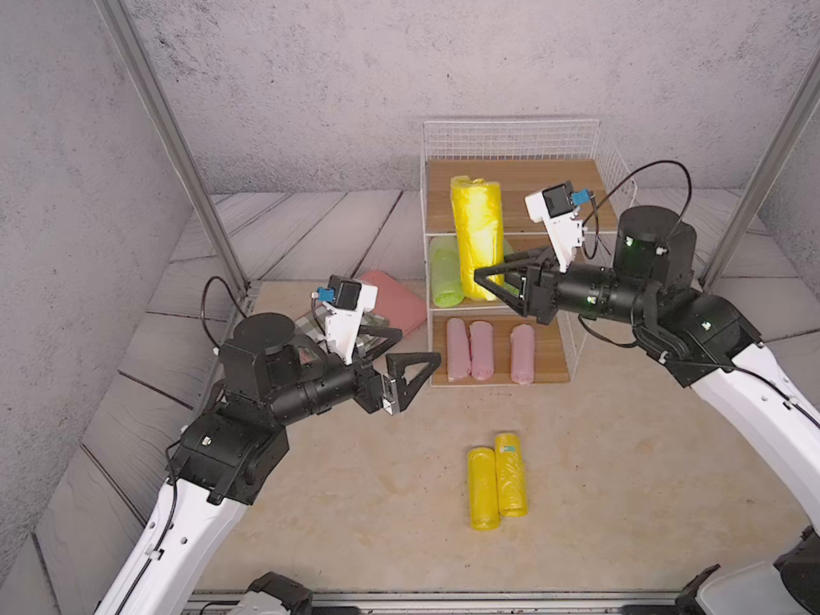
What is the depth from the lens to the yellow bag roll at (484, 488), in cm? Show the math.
Physical size ~ 14.1 cm
Edges: (482, 446), (485, 531)
Size in pixels = sqrt((485 - 482)**2 + (531 - 446)**2) = 85 px
Focal length ~ 490 px
Depth = focal length * physical size / size in pixels = 490 * 14.1 / 85 = 81.3 cm
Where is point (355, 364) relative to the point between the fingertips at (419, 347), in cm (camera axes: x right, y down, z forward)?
-6.3, 1.4, -8.6
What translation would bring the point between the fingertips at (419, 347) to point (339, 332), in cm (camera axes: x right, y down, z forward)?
-8.2, -2.0, -8.0
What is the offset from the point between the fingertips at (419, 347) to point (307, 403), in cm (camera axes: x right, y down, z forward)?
-11.2, 5.4, -9.9
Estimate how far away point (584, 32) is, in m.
0.851
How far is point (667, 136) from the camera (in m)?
0.991
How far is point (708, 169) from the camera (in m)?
1.044
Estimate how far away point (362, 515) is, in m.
0.868
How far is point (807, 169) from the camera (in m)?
0.934
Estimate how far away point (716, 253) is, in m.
1.196
